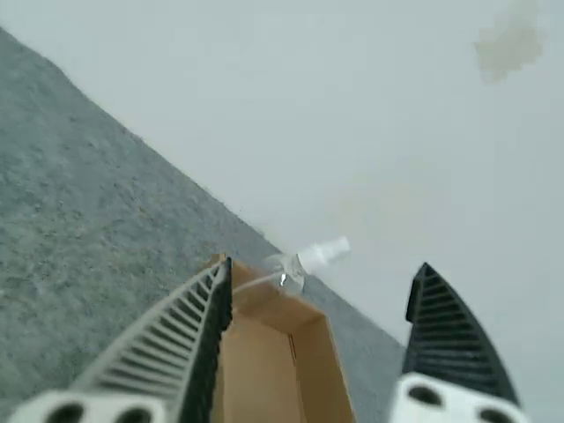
**Which sits in front relative to the camera, pixel (343, 223) or pixel (16, 383)? Answer in JSON.**
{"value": "pixel (16, 383)"}

**Depth of pixel (345, 223) from the viewer (m)? Answer in JSON.**
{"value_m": 0.562}

**Is pixel (279, 97) or pixel (520, 282) the nearer one? Answer in JSON.**
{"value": "pixel (279, 97)"}

